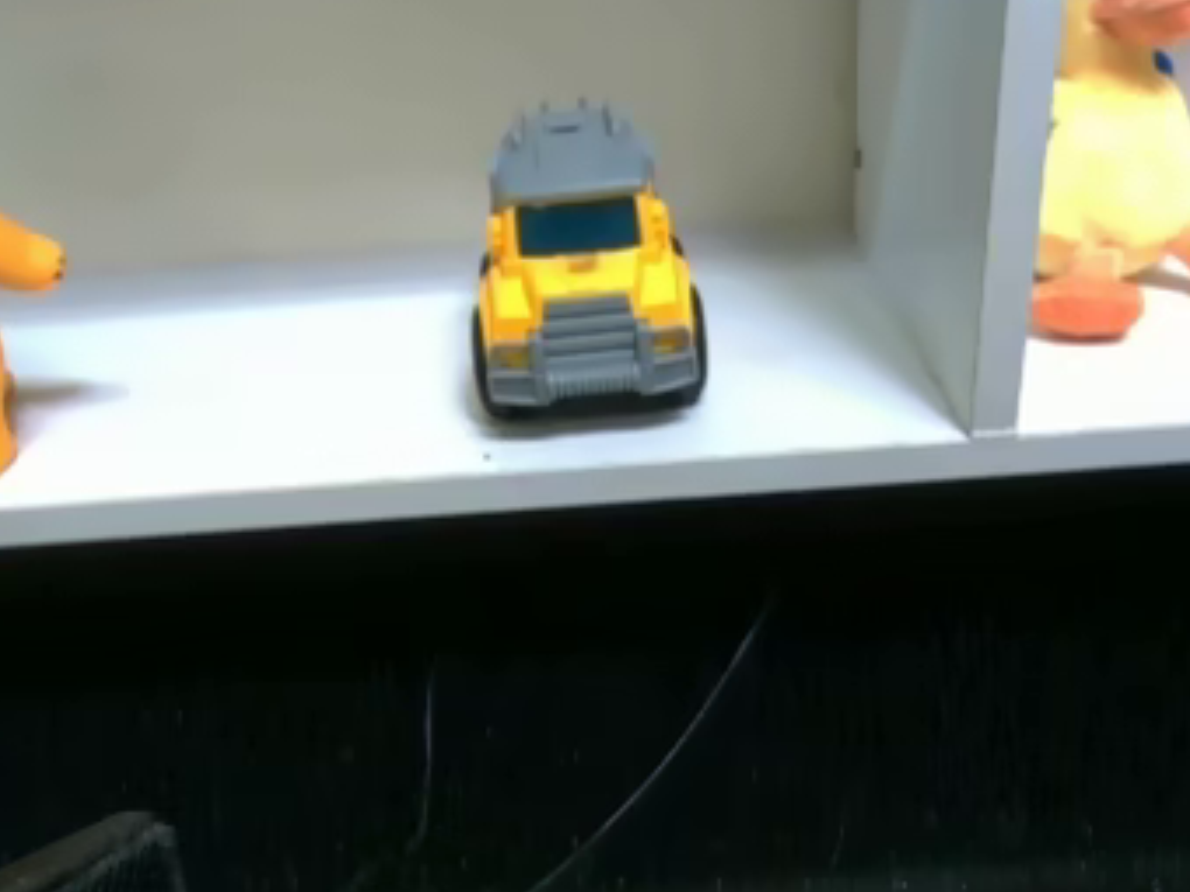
**Question:** Is the measured width of the yellow truck above 100 millimetres?
[a] No
[b] Yes
**Answer:** a

**Question:** Camera stays still; the yellow duck moves. Right or left to be horizontally centred?
[a] left
[b] right
**Answer:** a

**Question:** In the image, is the yellow duck down or up with respect to the yellow truck?
[a] up
[b] down
**Answer:** a

**Question:** To bring the yellow duck to the yellow truck, is the motion to the right or to the left in the image?
[a] right
[b] left
**Answer:** b

